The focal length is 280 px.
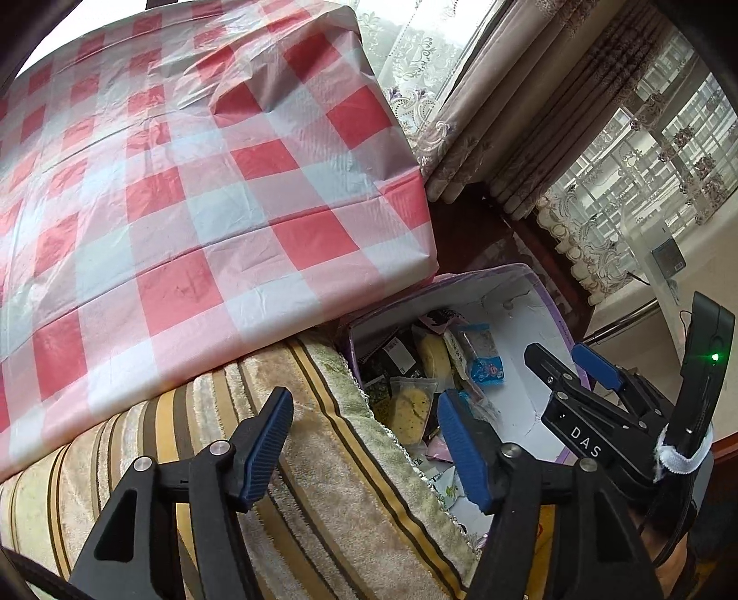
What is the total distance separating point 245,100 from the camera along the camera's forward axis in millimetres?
244

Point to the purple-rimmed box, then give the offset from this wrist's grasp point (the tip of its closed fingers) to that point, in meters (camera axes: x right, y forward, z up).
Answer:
[517, 323], offset (0.246, 0.279, 0.028)

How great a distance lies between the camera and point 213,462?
0.07 m

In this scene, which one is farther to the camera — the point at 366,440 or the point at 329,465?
the point at 366,440

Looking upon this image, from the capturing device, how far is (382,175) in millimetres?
262

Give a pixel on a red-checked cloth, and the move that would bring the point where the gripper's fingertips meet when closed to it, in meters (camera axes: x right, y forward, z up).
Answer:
(185,185), offset (-0.159, 0.067, 0.154)

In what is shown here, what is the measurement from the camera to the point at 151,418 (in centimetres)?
10.7

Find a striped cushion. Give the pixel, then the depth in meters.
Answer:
(286, 462), 0.110 meters

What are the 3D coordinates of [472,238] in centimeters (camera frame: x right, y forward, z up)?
(58.3, 141.0, 43.1)

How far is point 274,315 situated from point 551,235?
1779mm

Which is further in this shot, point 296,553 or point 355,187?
point 355,187

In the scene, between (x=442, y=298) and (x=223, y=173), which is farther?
(x=442, y=298)

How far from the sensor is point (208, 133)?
232mm

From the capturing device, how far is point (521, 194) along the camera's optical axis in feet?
4.25

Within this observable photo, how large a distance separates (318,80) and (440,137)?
852 mm

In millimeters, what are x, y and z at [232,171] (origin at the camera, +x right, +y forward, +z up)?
(-122, 220, 138)

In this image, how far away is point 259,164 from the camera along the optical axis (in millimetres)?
233

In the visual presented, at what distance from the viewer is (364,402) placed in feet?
0.58

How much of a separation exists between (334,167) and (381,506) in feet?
0.92

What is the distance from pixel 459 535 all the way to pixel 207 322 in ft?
0.64
